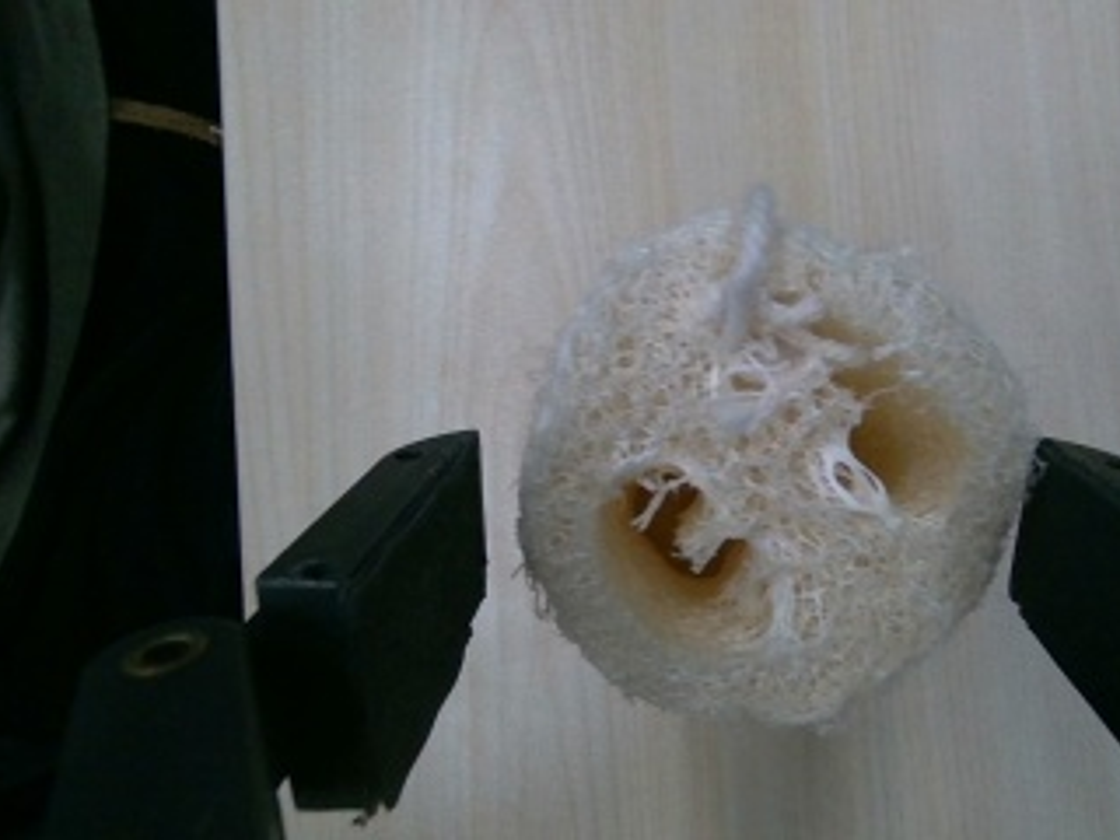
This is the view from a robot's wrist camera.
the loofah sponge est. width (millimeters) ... 58
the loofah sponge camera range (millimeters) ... 89
